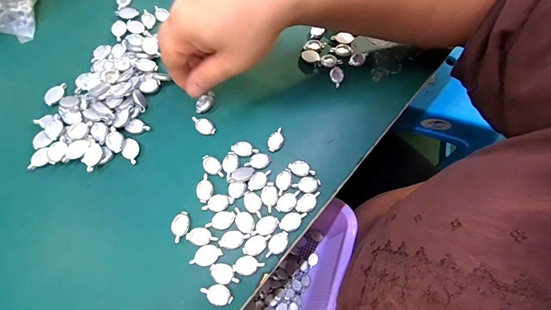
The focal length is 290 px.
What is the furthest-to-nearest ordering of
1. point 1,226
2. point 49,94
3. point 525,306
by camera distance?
point 49,94 → point 1,226 → point 525,306

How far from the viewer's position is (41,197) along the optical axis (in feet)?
0.77

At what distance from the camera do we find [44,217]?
0.753 feet

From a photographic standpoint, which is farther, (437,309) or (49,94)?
(49,94)

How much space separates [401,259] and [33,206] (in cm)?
29.0

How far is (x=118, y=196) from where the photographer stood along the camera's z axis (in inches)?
9.37

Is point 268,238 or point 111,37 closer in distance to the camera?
point 268,238

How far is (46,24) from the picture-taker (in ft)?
0.95

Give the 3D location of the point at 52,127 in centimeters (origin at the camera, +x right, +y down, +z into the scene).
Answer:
(-18.8, -2.3, 24.8)

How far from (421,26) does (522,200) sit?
0.15 metres

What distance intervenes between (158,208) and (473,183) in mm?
239

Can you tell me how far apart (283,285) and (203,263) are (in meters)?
0.20

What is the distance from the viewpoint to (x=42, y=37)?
0.938 ft

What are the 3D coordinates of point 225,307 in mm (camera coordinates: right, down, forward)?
(-36, 111, 213)

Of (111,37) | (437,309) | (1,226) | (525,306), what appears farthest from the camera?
(111,37)

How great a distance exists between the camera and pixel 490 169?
0.21m

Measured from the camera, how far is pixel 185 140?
0.846ft

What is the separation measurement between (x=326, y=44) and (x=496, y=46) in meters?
0.14

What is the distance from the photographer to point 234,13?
0.641ft

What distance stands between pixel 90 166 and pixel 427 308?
271mm

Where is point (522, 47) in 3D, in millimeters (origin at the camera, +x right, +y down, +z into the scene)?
(179, -78, 213)

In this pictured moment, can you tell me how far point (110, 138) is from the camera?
24.6 cm

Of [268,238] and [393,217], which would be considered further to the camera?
[393,217]
